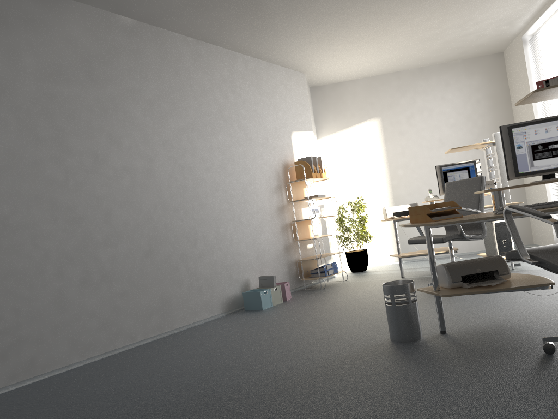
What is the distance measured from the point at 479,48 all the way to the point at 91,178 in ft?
19.1

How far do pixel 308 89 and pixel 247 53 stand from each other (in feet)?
5.52

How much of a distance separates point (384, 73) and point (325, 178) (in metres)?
2.46

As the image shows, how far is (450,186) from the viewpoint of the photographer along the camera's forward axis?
195 inches

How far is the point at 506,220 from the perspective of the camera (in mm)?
2461

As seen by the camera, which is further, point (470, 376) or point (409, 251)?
point (409, 251)

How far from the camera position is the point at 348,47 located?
20.4 ft

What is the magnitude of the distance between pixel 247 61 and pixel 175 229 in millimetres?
2478

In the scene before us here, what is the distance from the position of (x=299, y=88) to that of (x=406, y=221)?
2.66 metres

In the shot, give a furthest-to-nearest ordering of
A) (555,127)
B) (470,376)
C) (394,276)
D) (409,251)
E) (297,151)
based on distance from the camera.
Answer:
(409,251), (297,151), (394,276), (555,127), (470,376)

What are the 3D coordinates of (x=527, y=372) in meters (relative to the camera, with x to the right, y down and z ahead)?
(1.17, 0.77, 2.27)

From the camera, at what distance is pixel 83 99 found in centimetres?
406

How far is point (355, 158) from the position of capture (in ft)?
25.4

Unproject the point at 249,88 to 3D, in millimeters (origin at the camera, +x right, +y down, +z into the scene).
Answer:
(-359, -1487, 5952)

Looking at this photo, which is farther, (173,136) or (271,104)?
(271,104)

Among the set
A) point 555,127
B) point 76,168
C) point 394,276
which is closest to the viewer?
point 555,127

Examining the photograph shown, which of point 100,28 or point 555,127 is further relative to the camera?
point 100,28

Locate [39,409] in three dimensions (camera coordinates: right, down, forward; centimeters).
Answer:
(-137, 115, 277)

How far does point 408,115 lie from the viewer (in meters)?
7.60

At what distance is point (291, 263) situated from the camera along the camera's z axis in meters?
6.17

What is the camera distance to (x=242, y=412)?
2283 millimetres

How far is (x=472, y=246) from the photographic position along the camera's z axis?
743 cm

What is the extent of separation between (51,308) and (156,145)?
1778 millimetres
